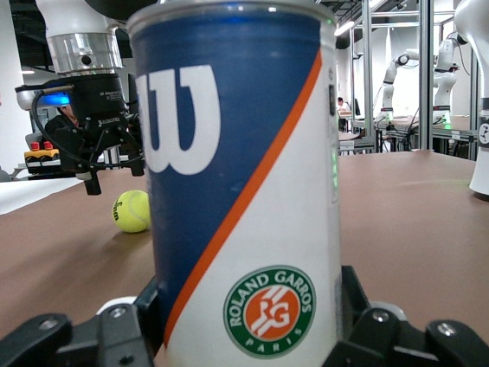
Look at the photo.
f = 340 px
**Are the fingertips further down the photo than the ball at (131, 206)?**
Yes.

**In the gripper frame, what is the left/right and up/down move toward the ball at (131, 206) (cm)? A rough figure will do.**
Shift 22 cm left and 4 cm down.

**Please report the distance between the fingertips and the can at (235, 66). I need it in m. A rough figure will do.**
My estimate: 0.12 m.

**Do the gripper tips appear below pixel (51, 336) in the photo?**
No.

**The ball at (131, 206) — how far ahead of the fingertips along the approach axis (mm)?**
Still 360 mm.

